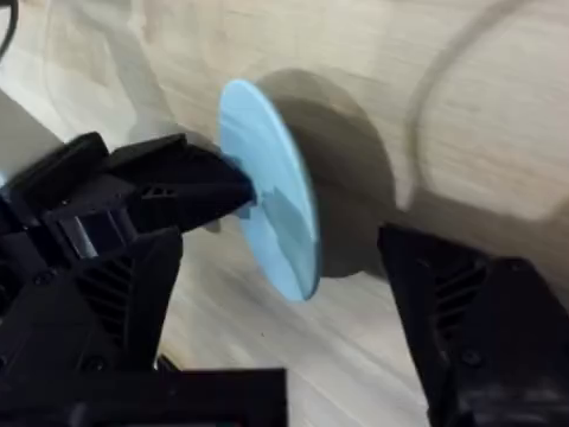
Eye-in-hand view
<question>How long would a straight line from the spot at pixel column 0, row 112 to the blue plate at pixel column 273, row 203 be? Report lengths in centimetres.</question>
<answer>17.3 centimetres.</answer>
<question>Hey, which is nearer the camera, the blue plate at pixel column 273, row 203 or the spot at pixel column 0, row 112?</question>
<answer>The blue plate at pixel column 273, row 203.</answer>
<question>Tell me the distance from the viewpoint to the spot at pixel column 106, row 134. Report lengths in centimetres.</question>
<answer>37.4 centimetres.</answer>
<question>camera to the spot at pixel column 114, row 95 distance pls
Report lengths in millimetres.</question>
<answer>341 millimetres.</answer>
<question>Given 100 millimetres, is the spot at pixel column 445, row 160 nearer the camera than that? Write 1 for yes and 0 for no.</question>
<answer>0</answer>
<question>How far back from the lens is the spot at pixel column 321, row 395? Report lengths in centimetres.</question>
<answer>28.7 centimetres.</answer>
